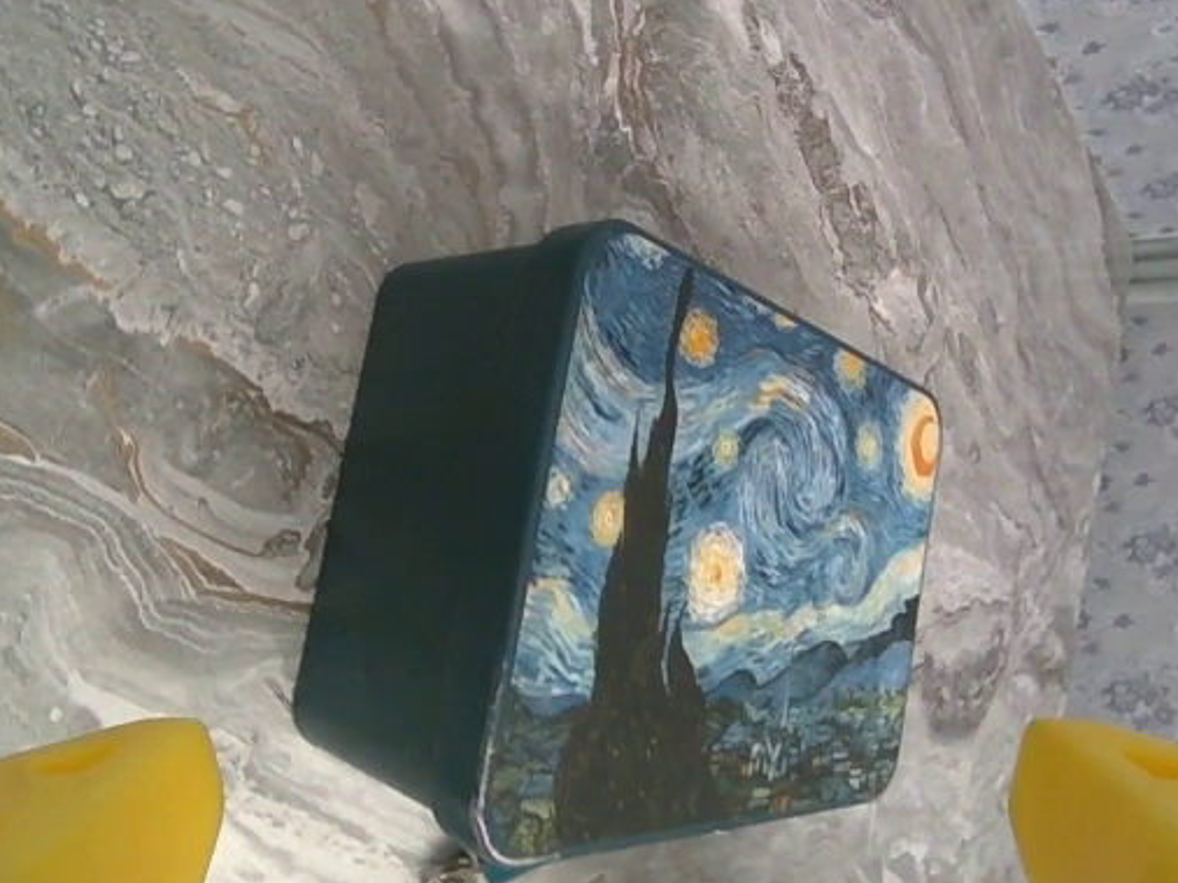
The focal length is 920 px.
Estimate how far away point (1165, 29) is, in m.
0.559
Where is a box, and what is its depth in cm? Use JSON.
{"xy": [618, 599], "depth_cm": 18.9}
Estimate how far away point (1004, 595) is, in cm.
54.9
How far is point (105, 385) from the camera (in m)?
0.186
